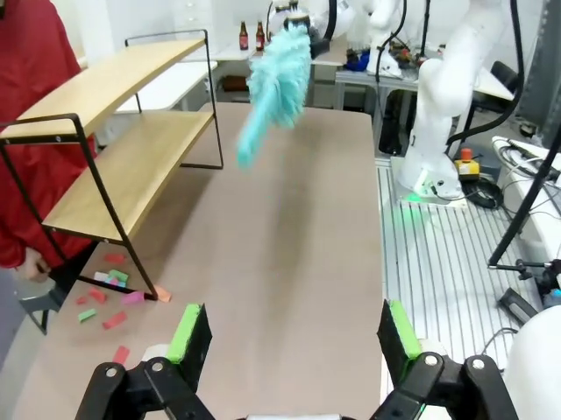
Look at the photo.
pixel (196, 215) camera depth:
68 centimeters.
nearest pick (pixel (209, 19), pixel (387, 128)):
Pixel (209, 19).
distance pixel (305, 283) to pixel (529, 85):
439 centimeters.
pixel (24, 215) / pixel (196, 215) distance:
45 centimeters.
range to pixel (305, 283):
56 centimeters.
